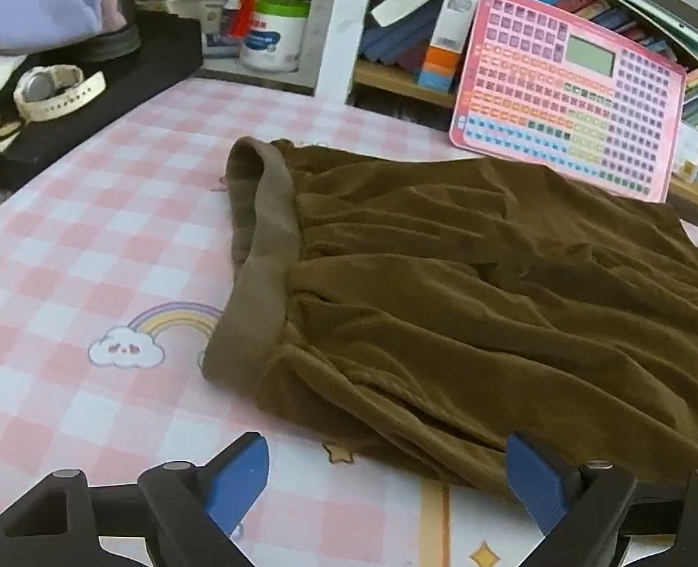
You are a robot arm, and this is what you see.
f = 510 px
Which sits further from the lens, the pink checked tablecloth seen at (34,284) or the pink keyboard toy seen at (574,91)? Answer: The pink keyboard toy
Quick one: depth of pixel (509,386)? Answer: About 9.6 inches
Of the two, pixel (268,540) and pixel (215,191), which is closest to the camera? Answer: Pixel (268,540)
